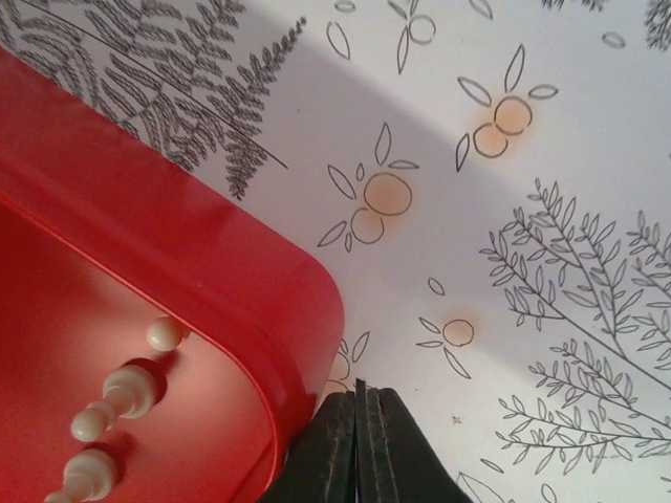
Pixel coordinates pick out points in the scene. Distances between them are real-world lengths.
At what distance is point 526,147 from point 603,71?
0.025m

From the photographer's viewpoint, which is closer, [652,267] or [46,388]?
[652,267]

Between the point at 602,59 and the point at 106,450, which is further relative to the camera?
the point at 106,450

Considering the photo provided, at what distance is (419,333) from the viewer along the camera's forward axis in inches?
4.93

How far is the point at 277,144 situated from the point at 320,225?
0.025 meters

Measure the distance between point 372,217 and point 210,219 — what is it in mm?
42

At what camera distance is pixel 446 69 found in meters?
0.112

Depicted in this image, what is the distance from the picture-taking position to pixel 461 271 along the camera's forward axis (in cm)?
12.0

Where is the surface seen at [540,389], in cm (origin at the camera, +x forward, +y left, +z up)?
(12.3, -5.8, -3.9)

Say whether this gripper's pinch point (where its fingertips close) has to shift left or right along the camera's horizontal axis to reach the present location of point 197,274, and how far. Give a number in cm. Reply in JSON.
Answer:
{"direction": "left", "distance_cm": 3.3}

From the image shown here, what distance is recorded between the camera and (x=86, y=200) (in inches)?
3.52

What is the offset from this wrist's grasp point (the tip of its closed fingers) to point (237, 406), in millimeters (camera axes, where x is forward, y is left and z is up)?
(40, 35, -11)

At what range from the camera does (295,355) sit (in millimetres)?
87

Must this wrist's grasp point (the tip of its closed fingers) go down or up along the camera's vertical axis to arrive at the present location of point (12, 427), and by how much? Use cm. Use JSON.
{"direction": "down", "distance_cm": 2.4}

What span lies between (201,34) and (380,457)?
0.110 m

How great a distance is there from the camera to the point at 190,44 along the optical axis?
0.120m

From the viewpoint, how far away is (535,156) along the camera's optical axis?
112 millimetres

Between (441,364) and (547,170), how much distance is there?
59 mm

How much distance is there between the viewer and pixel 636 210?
0.364 feet

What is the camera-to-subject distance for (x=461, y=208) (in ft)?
0.385

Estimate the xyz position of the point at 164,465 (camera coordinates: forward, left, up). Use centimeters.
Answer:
(14.6, 5.5, -6.9)

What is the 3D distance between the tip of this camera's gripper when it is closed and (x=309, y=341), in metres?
0.020

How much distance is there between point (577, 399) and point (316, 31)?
122 mm

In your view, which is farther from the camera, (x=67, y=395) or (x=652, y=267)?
(x=67, y=395)

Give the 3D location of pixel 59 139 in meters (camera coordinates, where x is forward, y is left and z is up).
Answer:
(0.104, 0.062, 0.025)
